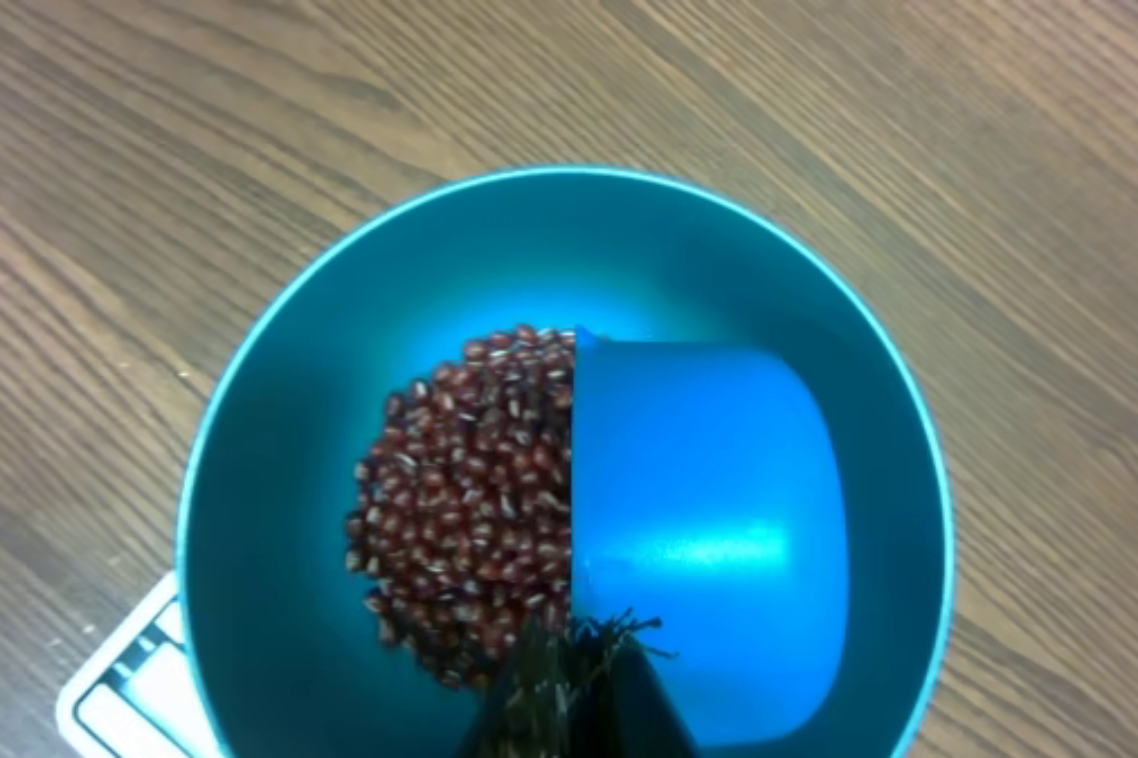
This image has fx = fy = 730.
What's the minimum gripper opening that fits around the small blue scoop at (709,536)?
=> 0.04 m
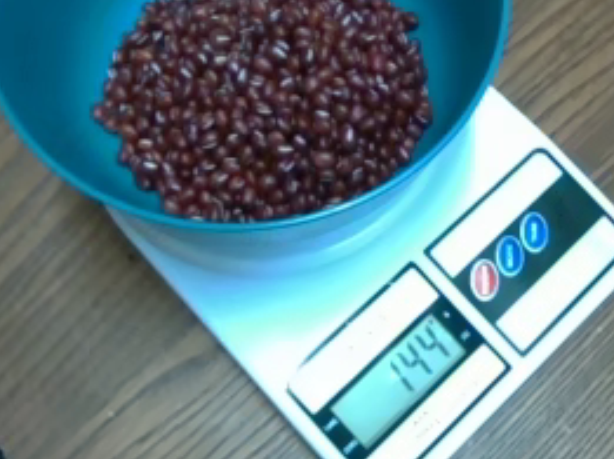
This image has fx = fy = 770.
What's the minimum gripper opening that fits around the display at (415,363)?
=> 0.02 m
